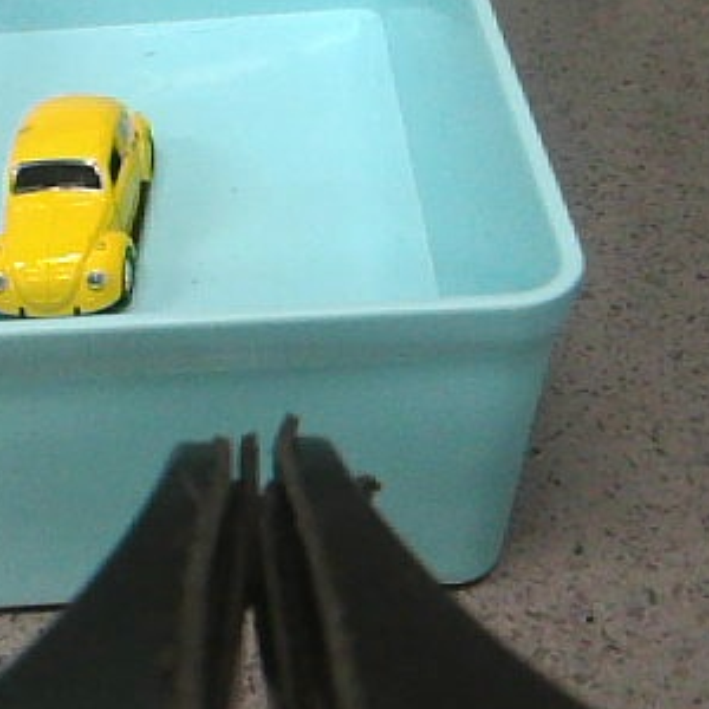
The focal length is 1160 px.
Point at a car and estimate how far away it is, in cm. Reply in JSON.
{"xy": [62, 258], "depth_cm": 35.8}
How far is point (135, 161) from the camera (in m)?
0.404
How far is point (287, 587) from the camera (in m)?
0.103
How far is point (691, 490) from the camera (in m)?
0.305
